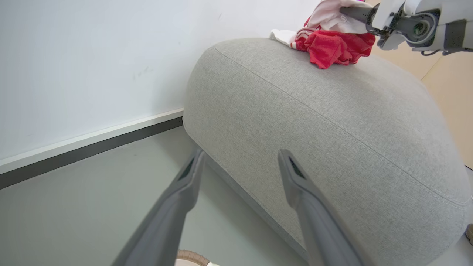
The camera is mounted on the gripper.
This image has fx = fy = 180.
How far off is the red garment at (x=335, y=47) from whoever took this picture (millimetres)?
Approx. 332 mm.
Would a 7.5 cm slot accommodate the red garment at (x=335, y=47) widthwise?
Yes.
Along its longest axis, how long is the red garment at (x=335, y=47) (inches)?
Approx. 5.8 in.
